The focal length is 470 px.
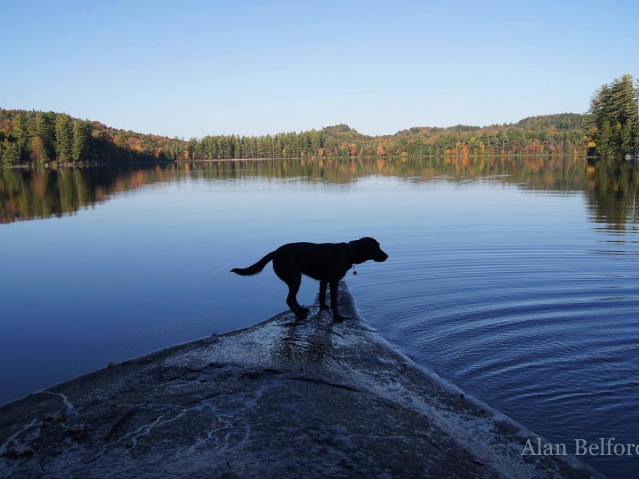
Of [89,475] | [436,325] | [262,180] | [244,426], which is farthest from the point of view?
[262,180]

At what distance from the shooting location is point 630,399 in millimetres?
6310

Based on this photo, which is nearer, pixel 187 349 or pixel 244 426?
pixel 244 426

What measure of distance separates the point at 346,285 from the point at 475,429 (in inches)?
275

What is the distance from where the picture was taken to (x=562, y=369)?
23.9 ft

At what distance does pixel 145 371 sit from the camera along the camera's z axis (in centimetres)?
705

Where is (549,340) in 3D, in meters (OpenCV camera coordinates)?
(4.14, 1.82, 8.41)

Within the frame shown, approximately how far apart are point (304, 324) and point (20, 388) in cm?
467

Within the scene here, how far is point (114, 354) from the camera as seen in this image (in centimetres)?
847

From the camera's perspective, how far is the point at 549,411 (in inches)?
240

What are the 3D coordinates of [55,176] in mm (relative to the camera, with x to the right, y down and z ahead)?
(-42959, -10231, 76867)

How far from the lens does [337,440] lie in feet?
16.2

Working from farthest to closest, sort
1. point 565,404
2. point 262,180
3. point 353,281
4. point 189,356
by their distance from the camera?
point 262,180 > point 353,281 > point 189,356 > point 565,404

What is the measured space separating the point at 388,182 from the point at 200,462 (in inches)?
1975

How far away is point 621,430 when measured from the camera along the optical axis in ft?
18.5

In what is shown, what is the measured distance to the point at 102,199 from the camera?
37610mm

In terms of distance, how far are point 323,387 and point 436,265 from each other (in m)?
9.06

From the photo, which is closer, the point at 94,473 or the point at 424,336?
the point at 94,473

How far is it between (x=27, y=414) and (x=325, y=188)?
41.2m

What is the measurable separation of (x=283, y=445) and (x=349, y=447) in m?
0.68

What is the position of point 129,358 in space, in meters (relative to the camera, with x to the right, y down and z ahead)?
(-3.33, 2.09, 8.27)

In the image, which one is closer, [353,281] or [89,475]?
[89,475]

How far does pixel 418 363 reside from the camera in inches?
296
